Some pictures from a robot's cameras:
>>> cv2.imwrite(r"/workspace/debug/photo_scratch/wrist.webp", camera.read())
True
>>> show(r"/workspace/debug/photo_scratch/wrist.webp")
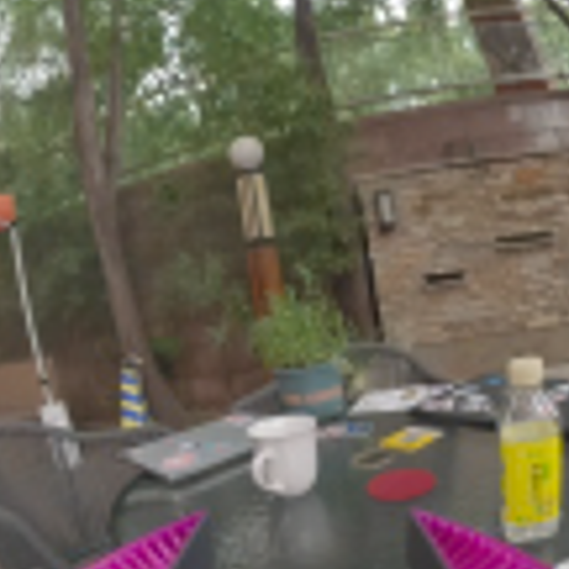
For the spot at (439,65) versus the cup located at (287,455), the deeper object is the spot at (439,65).
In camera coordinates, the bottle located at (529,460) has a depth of thirty-four centimetres.
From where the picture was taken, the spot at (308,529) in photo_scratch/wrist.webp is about forty-five centimetres away.
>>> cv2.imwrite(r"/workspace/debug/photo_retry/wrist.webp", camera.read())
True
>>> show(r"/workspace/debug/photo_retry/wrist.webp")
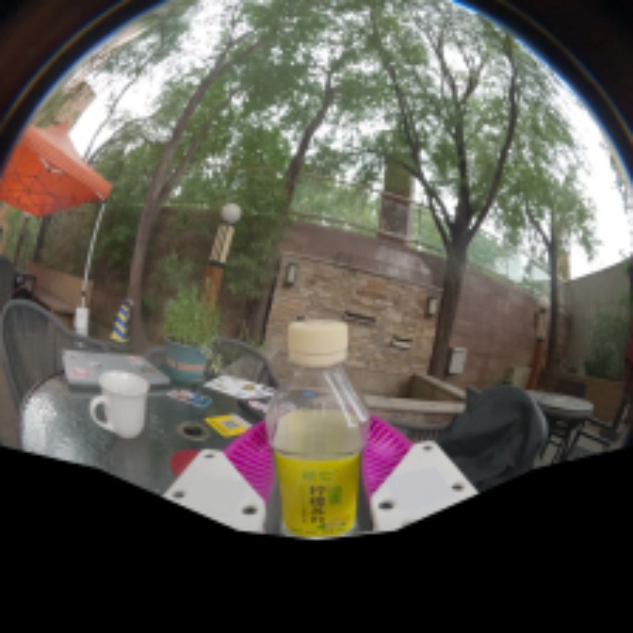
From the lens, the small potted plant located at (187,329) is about sixty-two centimetres away.
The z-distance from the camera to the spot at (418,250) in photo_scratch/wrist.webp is three hundred thirty-eight centimetres.
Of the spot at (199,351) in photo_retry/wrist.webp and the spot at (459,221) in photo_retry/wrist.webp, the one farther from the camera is the spot at (459,221) in photo_retry/wrist.webp.
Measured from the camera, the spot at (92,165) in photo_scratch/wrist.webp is three hundred thirty-three centimetres away.
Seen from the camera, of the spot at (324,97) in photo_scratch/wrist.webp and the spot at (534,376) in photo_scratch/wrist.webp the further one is the spot at (324,97) in photo_scratch/wrist.webp.
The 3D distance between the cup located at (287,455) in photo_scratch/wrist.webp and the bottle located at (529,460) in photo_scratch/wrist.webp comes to twenty-nine centimetres.
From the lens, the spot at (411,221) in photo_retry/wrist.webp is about three hundred fifty-two centimetres away.
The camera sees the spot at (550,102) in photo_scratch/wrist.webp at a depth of three hundred sixteen centimetres.
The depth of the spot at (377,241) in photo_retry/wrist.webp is three hundred forty-six centimetres.
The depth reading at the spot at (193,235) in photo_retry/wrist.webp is two hundred seventy centimetres.
